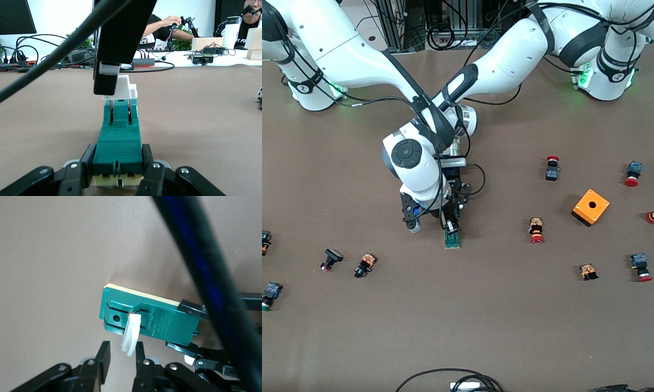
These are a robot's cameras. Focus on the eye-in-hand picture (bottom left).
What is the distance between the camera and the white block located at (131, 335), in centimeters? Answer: approx. 14.2 centimeters
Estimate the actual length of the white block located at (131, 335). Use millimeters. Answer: approx. 39 millimeters
